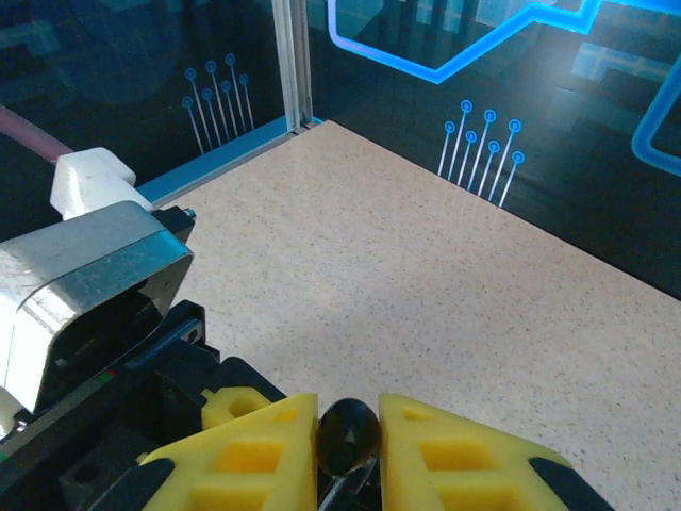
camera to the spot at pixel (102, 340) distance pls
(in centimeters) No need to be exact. 10 cm.
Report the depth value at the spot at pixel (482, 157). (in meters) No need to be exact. 0.60 m.
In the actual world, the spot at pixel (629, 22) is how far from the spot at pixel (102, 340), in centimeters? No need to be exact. 52 cm.
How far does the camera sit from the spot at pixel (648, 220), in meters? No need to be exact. 0.48 m.
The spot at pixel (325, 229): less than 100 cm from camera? Yes.
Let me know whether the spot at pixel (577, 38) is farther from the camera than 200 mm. Yes.
